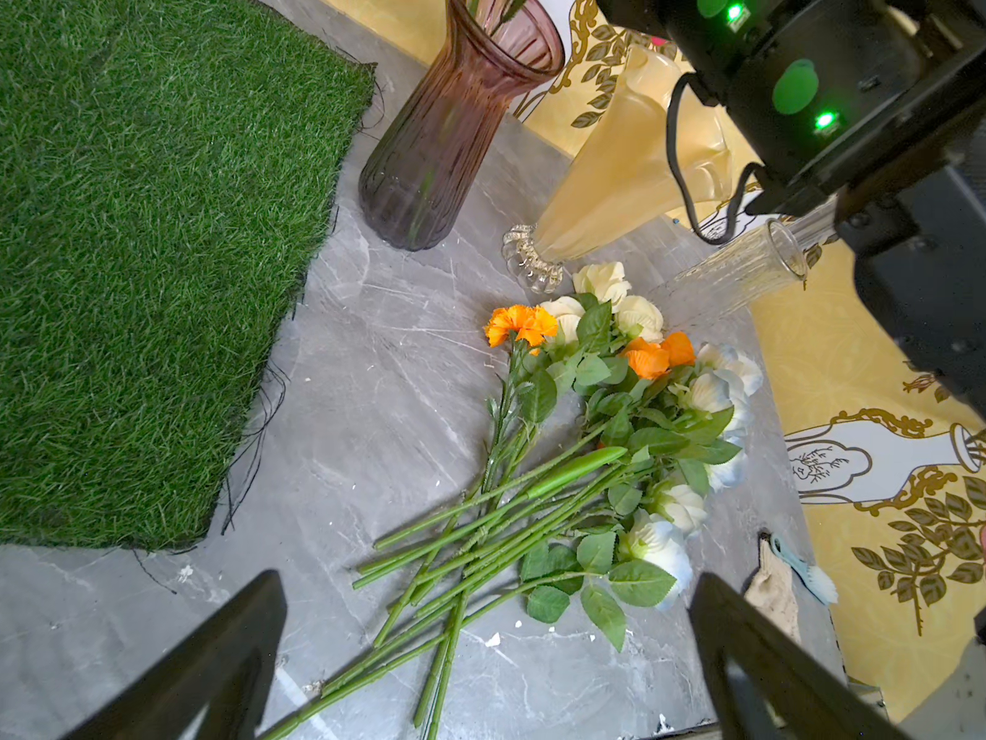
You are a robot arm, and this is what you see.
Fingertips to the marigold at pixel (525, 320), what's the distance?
346mm
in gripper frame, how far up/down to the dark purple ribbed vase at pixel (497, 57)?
up by 131mm
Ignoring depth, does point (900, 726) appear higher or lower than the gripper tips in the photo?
lower
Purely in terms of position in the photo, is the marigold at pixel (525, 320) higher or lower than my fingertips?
higher
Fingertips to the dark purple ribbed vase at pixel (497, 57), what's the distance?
296mm
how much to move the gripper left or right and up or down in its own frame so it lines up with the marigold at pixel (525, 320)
right by 46mm; down by 70mm
